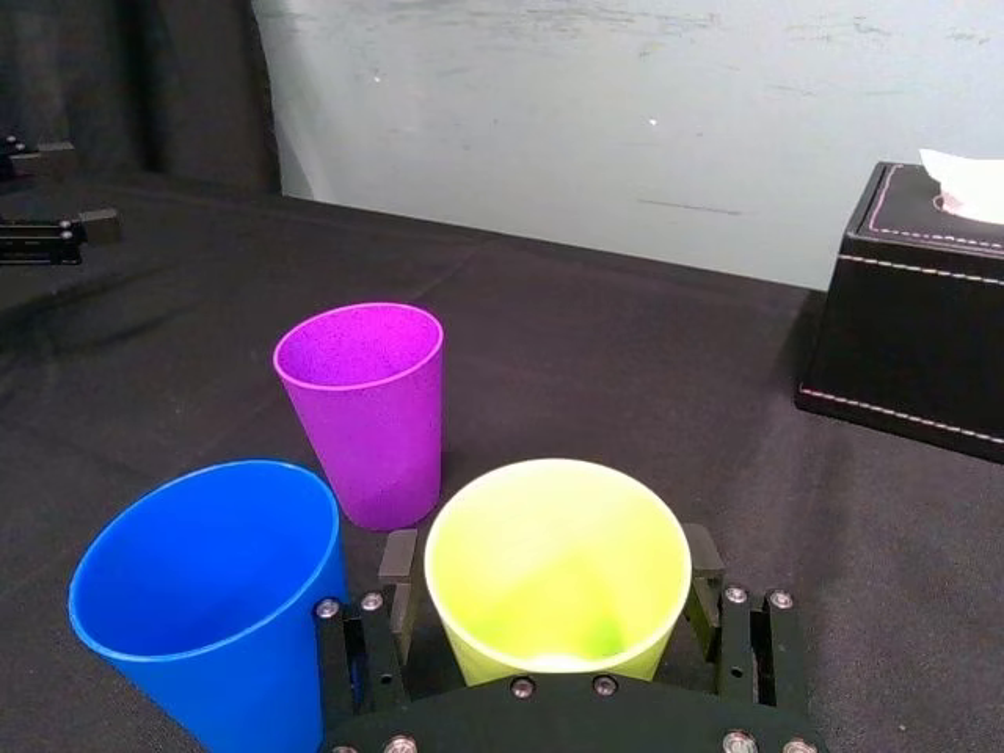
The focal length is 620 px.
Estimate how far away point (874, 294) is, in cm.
27.2
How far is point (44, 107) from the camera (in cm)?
70.3
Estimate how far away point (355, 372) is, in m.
0.272
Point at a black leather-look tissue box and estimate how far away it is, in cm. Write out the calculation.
Pixel: (907, 356)
Edge pixels: (898, 433), (956, 216)
Apparent size = sqrt((956 - 898)^2 + (433 - 216)^2) = 225 px
Physical size: about 10.2 cm
Distance from the camera = focal length * physical size / apparent size = 620 * 10.2 / 225 = 28.1 cm
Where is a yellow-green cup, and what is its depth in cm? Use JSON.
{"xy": [559, 557], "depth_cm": 18.4}
